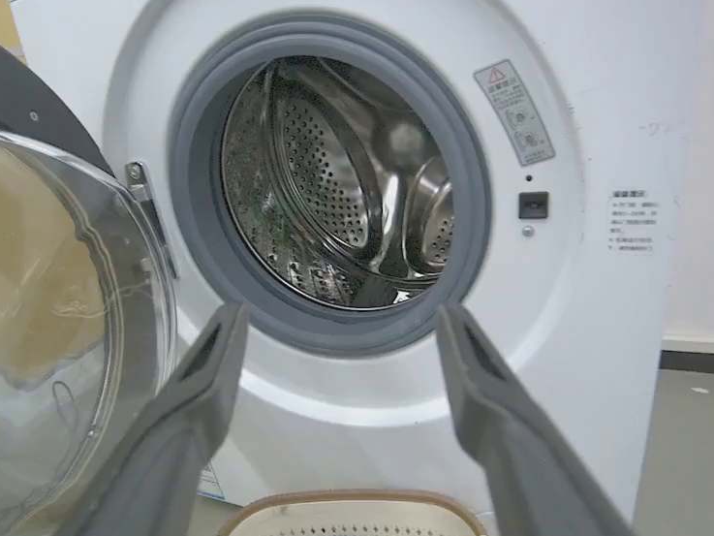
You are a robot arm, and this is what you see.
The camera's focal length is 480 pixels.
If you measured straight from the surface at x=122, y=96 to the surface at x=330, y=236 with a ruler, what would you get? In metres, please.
Between the surface at x=122, y=96 and the surface at x=330, y=236, the distance is 0.476 m.
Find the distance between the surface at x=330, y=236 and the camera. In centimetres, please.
The surface at x=330, y=236 has a depth from the camera of 90.5 cm.
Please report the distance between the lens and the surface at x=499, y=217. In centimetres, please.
The surface at x=499, y=217 has a depth from the camera of 40.6 cm.
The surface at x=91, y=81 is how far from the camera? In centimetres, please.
Along the camera's viewing axis, the surface at x=91, y=81 is 47.9 cm out.
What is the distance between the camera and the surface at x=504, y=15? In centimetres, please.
The surface at x=504, y=15 is at a depth of 34.3 cm.
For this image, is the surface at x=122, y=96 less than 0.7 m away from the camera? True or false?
True
